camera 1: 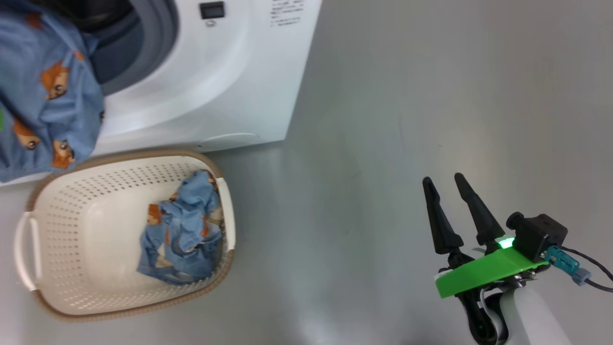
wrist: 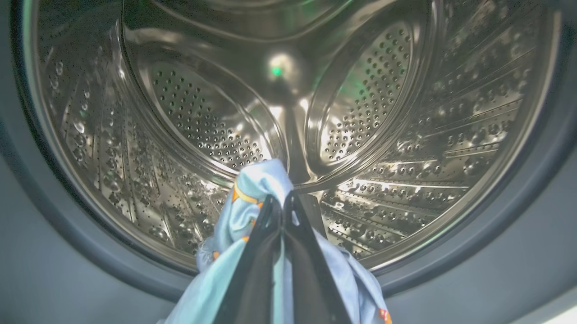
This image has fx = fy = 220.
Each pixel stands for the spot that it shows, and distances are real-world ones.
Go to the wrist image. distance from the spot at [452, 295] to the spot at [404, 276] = 38 mm.
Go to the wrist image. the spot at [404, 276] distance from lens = 195 mm.
